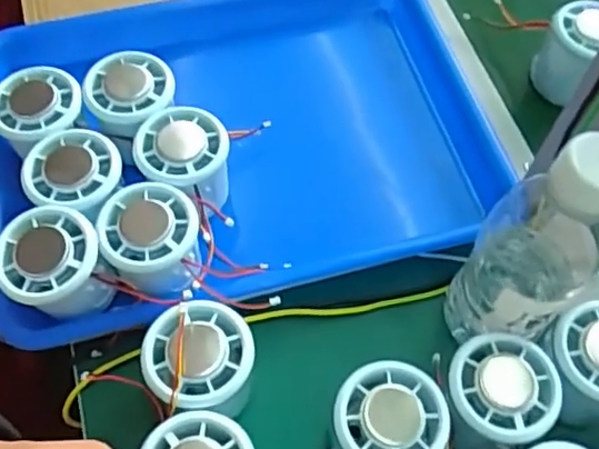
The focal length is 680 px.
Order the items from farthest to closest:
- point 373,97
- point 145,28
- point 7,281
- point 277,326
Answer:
point 373,97, point 145,28, point 277,326, point 7,281

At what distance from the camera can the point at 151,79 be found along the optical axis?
442 millimetres

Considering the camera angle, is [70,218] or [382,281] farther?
[382,281]

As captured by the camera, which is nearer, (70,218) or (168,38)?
(70,218)

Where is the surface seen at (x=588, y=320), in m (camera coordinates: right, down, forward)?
(0.158, 0.053, 0.371)

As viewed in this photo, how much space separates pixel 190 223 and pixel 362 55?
0.251 m

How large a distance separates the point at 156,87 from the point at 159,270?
128 millimetres

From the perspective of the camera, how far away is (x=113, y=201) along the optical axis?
0.399 meters

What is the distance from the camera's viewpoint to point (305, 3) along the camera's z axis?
1.762 feet

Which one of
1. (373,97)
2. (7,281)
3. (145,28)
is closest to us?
(7,281)

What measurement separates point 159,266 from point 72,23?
234 millimetres

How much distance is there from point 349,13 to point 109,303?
11.75 inches

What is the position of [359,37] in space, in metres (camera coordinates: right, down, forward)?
(0.049, -0.154, 0.560)

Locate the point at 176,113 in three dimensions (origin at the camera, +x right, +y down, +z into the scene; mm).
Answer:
(-77, -69, 425)

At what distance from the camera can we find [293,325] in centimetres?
42.2

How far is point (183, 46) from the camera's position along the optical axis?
54.0 centimetres

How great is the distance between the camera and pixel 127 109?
430 millimetres

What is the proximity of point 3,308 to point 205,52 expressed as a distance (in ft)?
0.857

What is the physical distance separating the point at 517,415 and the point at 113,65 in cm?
32.6

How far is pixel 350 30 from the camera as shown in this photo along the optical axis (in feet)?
1.825

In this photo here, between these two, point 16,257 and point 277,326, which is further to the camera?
point 277,326

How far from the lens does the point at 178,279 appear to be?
1.300 ft

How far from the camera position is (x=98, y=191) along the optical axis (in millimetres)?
404
